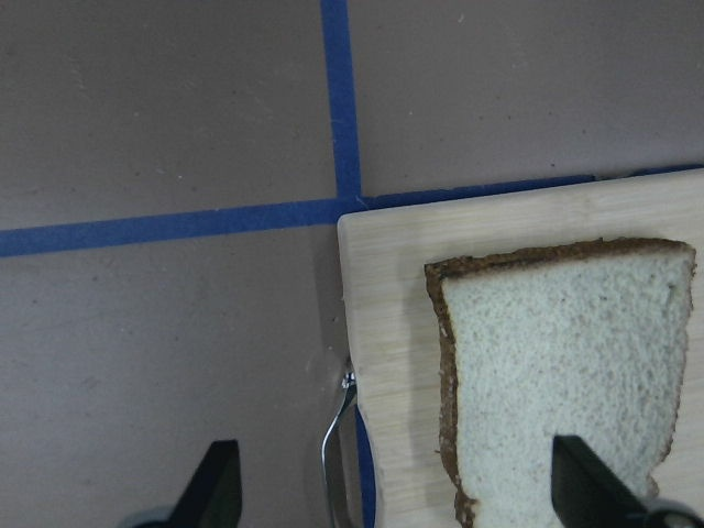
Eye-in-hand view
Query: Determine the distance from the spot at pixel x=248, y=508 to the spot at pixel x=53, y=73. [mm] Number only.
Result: 193
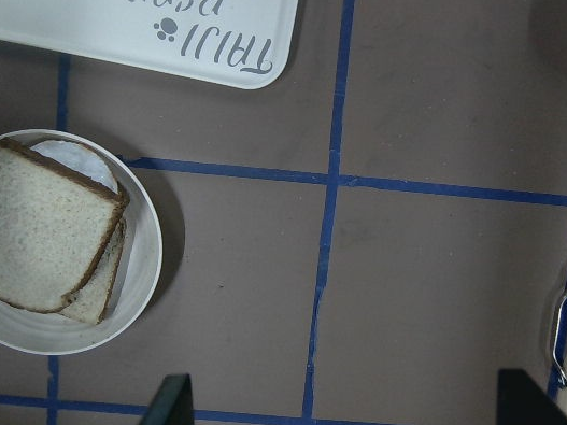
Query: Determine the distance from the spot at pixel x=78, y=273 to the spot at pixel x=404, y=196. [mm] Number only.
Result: 294
